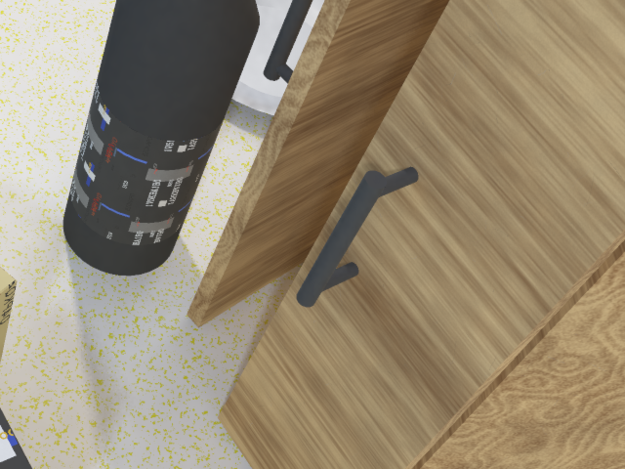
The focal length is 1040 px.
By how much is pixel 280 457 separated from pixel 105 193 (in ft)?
0.708

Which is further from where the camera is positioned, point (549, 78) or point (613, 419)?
point (613, 419)

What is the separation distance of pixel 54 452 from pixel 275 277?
0.745 ft

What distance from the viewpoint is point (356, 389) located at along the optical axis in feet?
1.949

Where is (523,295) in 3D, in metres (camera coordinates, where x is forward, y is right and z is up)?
(0.470, 0.096, -0.028)

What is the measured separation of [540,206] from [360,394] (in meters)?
0.192

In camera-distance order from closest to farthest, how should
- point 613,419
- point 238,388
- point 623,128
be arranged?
point 623,128, point 613,419, point 238,388

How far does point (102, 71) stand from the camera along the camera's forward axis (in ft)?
2.189

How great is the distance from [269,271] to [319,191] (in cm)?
9.1

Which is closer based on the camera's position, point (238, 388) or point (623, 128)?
point (623, 128)

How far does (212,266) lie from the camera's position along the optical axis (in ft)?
2.389

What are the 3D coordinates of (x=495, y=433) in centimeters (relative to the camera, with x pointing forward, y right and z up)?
(56.5, 9.9, -10.8)

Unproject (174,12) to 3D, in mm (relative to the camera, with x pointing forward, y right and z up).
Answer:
(602, -80, 129)

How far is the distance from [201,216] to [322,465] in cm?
27.0

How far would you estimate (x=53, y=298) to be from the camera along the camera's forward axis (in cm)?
75.3

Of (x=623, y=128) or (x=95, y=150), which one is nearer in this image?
(x=623, y=128)

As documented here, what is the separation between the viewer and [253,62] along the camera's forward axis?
3.188 ft

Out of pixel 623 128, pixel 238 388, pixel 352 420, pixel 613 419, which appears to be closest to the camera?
pixel 623 128

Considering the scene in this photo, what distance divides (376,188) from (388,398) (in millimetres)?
151

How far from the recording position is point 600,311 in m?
0.472

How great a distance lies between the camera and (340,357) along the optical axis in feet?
1.956

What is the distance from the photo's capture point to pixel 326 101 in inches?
24.36

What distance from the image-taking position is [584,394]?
1.757 feet
